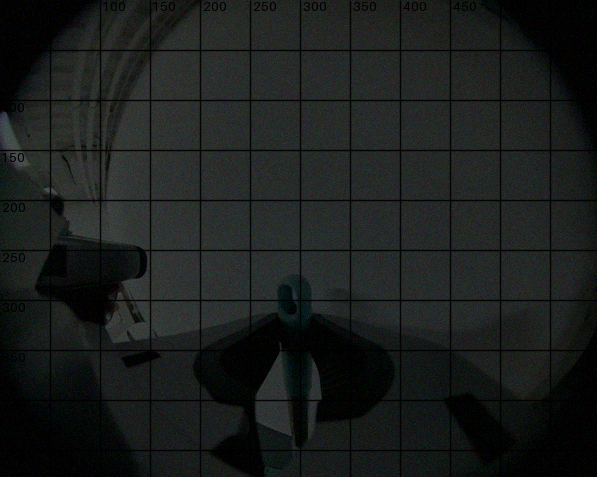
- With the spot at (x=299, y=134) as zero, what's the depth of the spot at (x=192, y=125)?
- 1.4 in
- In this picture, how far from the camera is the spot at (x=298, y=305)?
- 3.7 in
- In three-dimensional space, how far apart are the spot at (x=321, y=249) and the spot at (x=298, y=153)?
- 2.7 in
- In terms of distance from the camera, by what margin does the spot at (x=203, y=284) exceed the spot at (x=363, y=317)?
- 2.6 in
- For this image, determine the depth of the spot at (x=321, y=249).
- 3.8 in
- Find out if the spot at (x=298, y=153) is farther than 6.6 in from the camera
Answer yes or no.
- no
